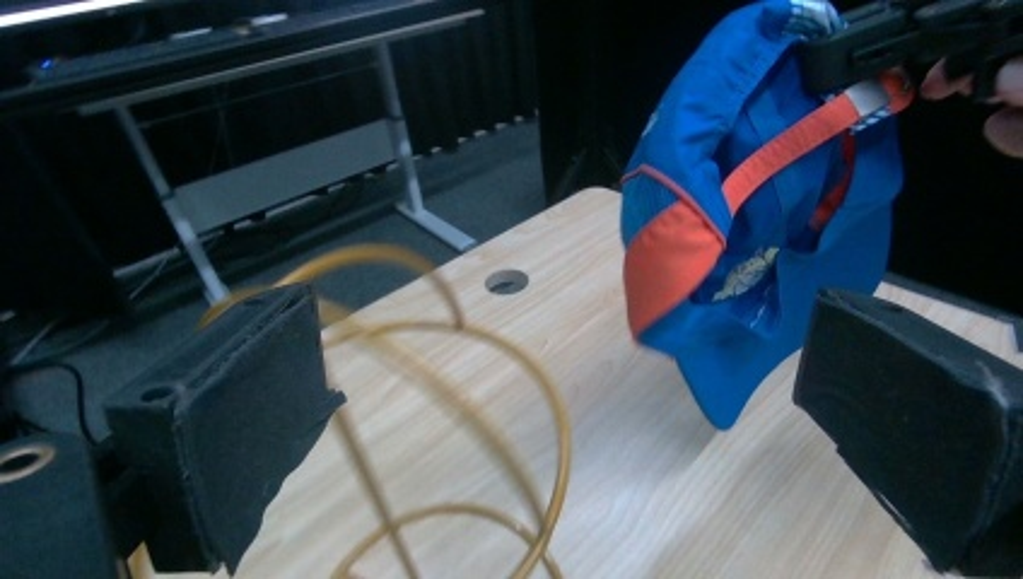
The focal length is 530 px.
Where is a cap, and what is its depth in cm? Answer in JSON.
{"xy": [749, 242], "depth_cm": 27.6}
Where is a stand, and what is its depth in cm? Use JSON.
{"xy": [483, 363], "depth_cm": 49.3}
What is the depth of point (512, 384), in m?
0.47
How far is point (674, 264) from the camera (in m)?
0.23
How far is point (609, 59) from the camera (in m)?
1.51
